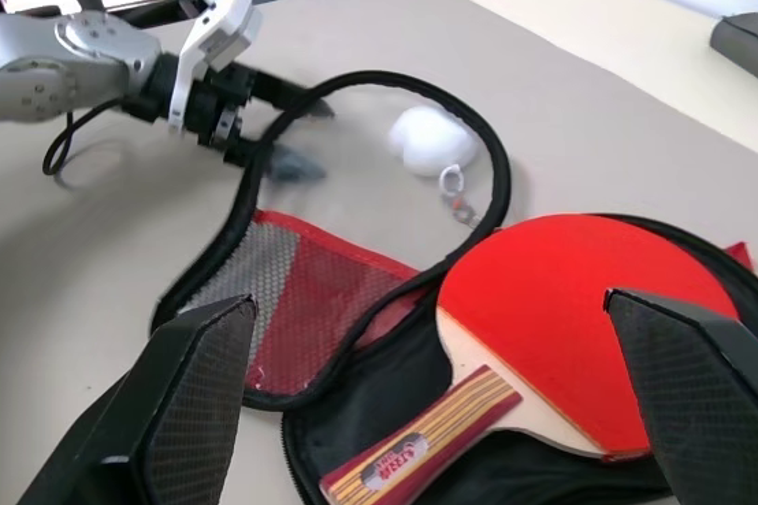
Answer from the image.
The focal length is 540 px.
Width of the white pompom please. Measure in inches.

2.2 inches

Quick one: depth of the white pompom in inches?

16.0 inches

